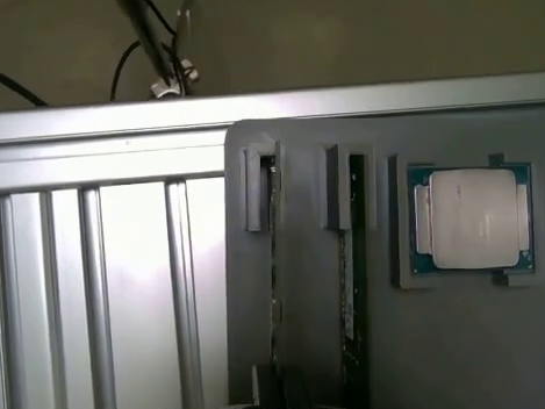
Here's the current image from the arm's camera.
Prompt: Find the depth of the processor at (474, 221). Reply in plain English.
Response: The range from the camera to the processor at (474, 221) is 0.198 meters.

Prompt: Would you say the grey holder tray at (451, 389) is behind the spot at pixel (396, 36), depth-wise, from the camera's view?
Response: Nope.

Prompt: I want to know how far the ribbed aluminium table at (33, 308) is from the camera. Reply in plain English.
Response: The distance between the lens and the ribbed aluminium table at (33, 308) is 0.201 meters.

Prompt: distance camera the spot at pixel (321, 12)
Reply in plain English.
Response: The spot at pixel (321, 12) sits 1.099 meters from the camera.

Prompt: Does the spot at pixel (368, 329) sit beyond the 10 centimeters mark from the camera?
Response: Yep.

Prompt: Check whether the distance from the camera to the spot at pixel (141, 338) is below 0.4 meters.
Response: Yep.

